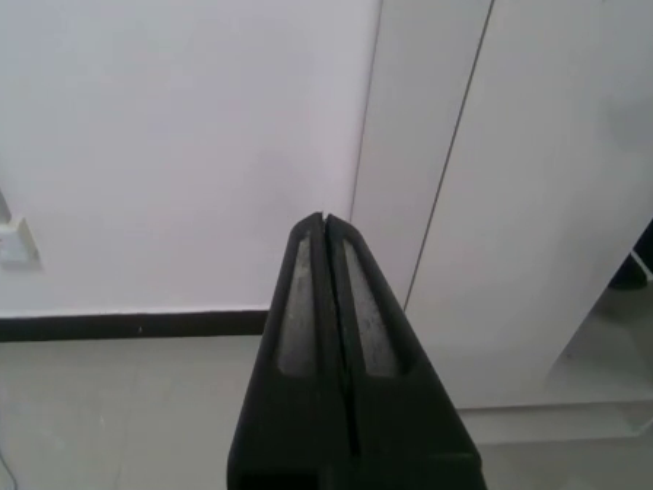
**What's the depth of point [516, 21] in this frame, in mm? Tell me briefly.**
I'd estimate 324mm.

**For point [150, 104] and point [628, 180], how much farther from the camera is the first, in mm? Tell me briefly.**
Estimated 115mm.

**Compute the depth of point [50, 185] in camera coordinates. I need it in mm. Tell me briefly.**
It's about 587mm away.

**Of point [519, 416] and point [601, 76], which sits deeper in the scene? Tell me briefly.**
Point [519, 416] is further away.

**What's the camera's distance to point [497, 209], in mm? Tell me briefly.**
That's 429mm.

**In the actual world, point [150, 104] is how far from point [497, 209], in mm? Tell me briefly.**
roughly 402mm

